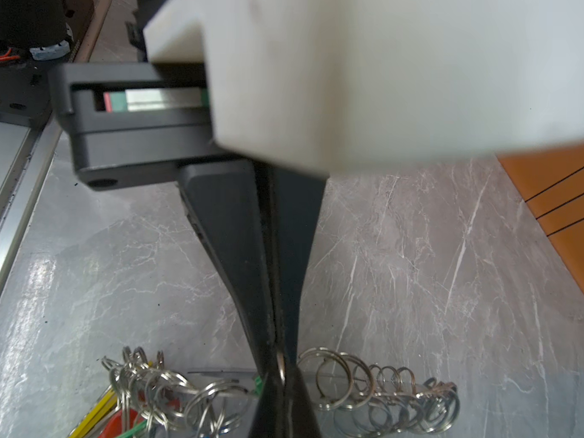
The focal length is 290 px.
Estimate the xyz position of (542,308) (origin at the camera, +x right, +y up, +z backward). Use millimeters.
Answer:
(338, -113, -397)

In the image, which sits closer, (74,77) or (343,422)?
(74,77)

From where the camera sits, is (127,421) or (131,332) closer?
(127,421)

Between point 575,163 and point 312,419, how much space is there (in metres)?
0.680

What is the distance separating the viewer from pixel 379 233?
33.9 cm

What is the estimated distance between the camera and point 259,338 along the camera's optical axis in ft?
0.313

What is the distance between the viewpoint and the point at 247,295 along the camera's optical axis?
9.1 cm

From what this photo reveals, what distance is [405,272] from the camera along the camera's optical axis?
1.064 ft

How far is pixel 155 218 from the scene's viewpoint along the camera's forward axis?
237mm

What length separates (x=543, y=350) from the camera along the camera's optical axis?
354 mm

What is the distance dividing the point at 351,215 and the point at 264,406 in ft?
0.900

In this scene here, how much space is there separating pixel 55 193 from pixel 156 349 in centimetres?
13.7

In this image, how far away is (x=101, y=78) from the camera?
0.073m

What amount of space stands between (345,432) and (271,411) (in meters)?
0.178

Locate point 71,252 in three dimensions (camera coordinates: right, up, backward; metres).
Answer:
(-0.157, -0.022, -0.199)

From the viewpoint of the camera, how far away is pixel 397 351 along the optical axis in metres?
0.268

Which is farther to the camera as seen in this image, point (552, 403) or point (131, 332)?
point (552, 403)

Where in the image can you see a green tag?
(258,384)
